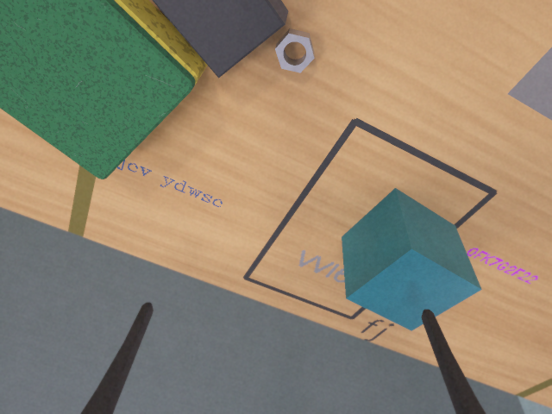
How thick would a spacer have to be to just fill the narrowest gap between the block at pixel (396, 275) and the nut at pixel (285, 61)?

approx. 0.073 m

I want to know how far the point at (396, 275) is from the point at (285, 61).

approx. 0.098 m

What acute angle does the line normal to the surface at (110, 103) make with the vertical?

approx. 0°

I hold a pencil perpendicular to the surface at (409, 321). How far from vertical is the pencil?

approx. 0°

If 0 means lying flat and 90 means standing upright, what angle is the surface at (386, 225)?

approx. 90°

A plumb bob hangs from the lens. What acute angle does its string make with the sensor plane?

approx. 50°

